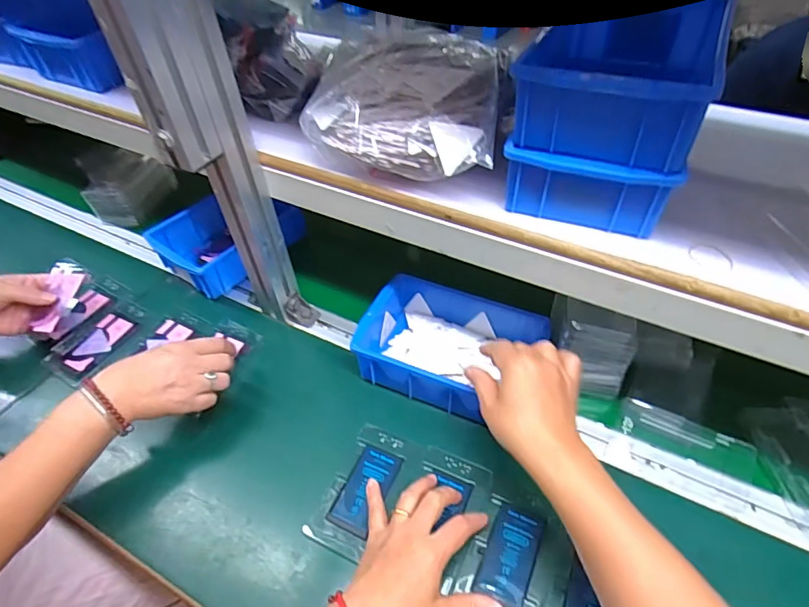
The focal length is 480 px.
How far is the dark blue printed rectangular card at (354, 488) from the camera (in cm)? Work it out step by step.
Edge pixels: (383, 451), (344, 530)
Real size ≈ 9.0 cm
Size in the image = √((383 - 344)² + (530 - 451)²) = 88 px
Distance from the camera = focal length · real size / size in the image = 480 · 9.0 / 88 = 49.1 cm
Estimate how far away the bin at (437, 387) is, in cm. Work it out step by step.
Edge pixels: (389, 280), (549, 338)
Real size ≈ 20.3 cm
Size in the image = √((549 - 389)² + (338 - 280)²) = 170 px
Distance from the camera = focal length · real size / size in the image = 480 · 20.3 / 170 = 57.3 cm
